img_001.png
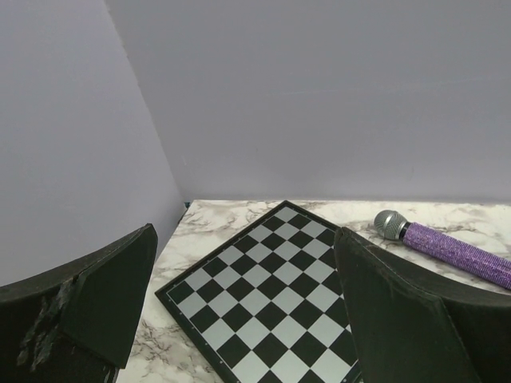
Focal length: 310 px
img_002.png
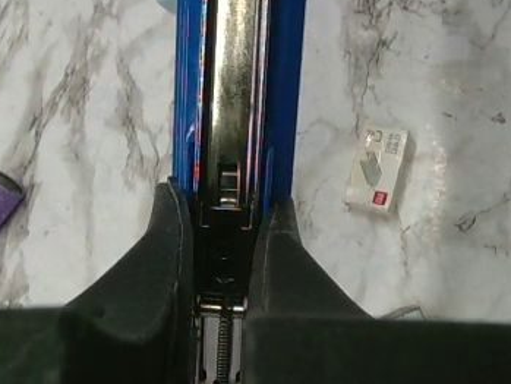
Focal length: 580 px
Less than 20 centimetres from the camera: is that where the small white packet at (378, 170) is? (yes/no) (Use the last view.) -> No.
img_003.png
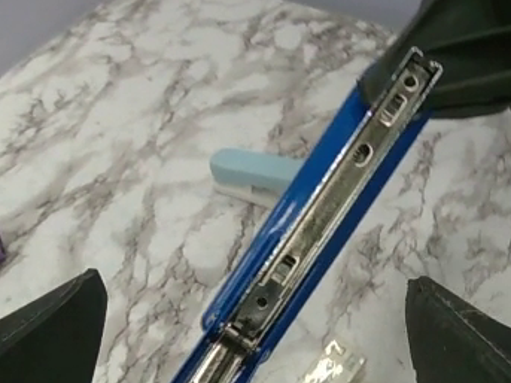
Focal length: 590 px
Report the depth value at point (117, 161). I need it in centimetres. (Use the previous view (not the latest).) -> 47.2
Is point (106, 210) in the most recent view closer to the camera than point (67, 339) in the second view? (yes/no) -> No.
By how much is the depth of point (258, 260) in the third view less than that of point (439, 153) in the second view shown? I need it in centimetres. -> 14.0
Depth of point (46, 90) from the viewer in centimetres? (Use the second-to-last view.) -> 52.9
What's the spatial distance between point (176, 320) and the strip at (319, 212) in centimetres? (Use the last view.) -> 28.7
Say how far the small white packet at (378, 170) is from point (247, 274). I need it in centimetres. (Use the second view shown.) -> 24.9
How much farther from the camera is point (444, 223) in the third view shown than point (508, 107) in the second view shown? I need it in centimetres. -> 17.6
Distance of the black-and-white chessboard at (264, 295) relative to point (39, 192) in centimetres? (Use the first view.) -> 34.7
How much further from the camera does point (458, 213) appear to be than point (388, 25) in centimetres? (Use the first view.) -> 12.2
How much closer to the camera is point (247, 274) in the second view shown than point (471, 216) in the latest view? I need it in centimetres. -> 40.2
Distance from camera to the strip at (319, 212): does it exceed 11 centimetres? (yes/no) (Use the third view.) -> Yes.
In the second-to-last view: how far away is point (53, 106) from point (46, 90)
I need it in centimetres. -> 2.1
